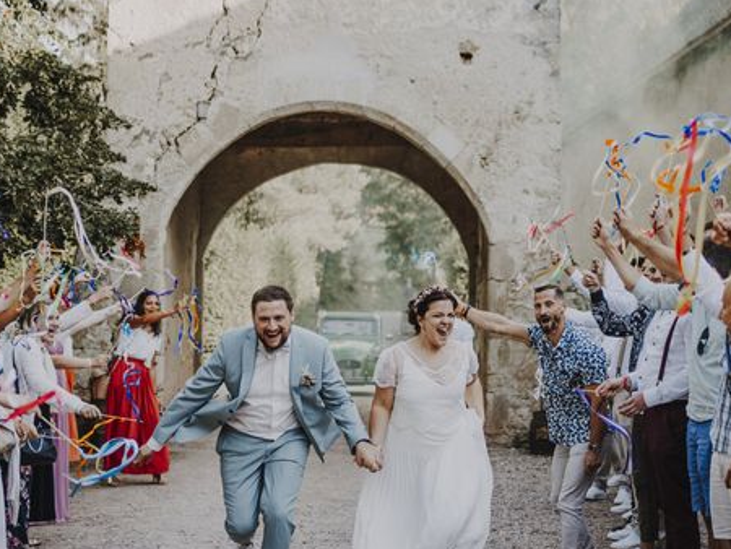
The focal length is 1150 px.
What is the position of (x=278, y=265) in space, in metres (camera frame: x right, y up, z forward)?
(-2.69, 0.27, 35.96)

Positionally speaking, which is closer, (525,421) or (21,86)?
(21,86)

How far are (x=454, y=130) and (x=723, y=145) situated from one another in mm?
3691

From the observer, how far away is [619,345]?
9157 mm

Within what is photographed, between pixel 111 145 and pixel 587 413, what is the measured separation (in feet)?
29.0

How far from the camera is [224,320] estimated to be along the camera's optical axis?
2724 centimetres

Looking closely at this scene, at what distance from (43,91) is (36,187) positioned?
3.52 feet

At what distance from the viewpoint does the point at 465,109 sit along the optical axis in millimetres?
14576

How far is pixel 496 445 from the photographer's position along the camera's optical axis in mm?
14705

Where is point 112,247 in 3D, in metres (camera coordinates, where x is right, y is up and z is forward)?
(-2.69, 0.28, 12.47)

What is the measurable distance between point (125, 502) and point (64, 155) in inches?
126

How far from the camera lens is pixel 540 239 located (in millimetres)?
14090

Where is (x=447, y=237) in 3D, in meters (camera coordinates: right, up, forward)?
(2.78, 1.24, 39.13)

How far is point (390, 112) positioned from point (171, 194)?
293 centimetres

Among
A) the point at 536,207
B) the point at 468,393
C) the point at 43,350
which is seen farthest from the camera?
the point at 536,207

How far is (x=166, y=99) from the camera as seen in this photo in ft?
47.8

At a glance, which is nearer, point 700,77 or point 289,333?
point 289,333

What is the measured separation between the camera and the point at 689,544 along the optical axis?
6.41 m

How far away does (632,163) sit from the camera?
19.9 m

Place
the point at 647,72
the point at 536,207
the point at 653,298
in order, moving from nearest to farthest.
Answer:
1. the point at 653,298
2. the point at 536,207
3. the point at 647,72

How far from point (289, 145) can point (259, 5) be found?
529cm

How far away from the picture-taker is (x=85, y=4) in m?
14.4

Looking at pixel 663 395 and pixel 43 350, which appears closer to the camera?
pixel 663 395
